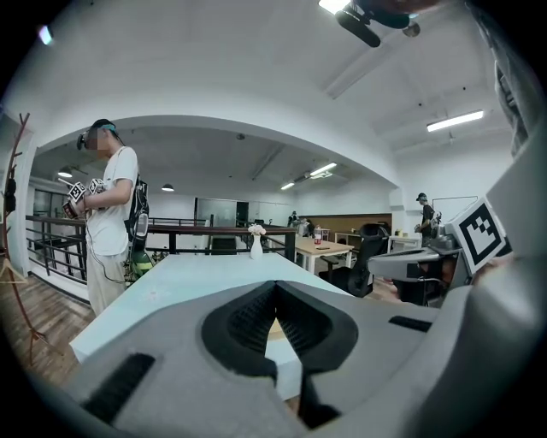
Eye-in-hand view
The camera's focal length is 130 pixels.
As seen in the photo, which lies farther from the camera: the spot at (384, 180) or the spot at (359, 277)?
spot at (384, 180)
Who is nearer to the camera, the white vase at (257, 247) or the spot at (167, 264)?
spot at (167, 264)
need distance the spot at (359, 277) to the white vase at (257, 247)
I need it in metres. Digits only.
1.06
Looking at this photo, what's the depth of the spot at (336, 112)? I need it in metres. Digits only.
1.83
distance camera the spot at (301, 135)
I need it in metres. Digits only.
1.47
